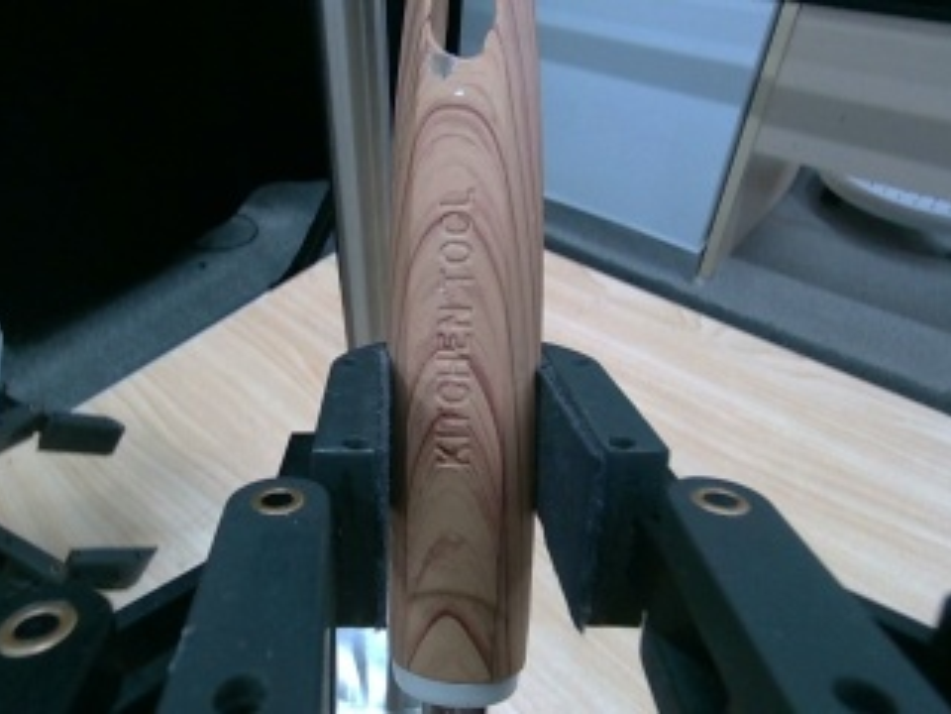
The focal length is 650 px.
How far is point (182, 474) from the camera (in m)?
0.42
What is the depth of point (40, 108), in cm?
120.6
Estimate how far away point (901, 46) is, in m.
1.06
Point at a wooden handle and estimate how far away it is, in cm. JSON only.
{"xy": [468, 227], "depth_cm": 9.1}
